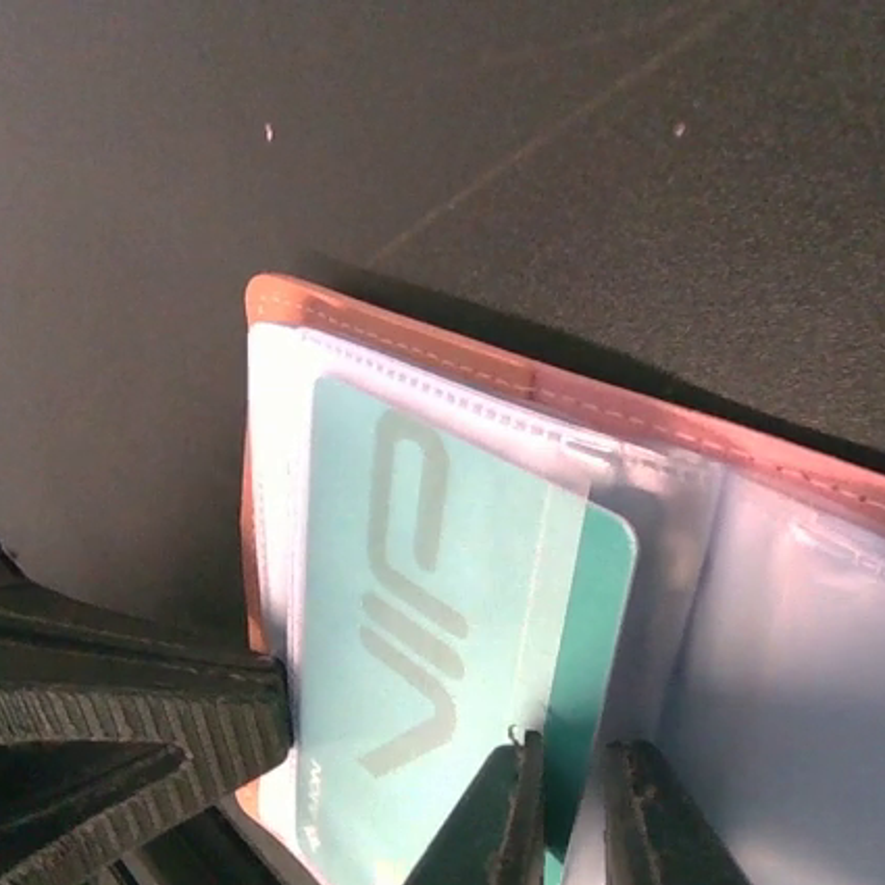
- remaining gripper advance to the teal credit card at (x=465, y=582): 0.011 metres
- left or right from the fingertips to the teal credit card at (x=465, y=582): left
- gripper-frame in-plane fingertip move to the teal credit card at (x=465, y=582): 0.013 metres left; 0.021 metres up
